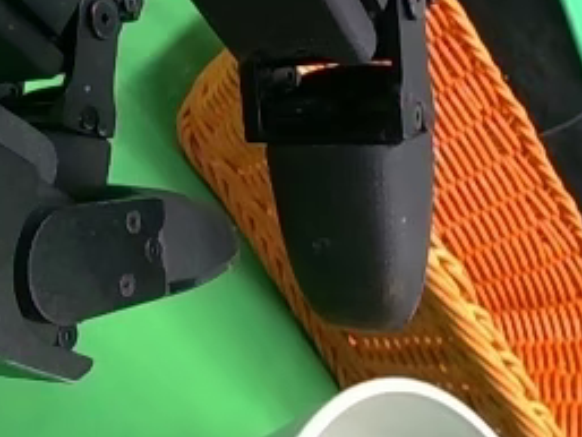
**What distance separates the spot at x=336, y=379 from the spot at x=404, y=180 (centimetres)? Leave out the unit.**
25.7

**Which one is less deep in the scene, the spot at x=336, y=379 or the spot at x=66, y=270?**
spot at x=66, y=270

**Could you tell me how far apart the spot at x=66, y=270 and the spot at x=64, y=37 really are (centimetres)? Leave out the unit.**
4.2

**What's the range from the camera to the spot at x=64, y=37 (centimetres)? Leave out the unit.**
13.0

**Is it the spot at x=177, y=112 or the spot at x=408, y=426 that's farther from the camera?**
spot at x=177, y=112

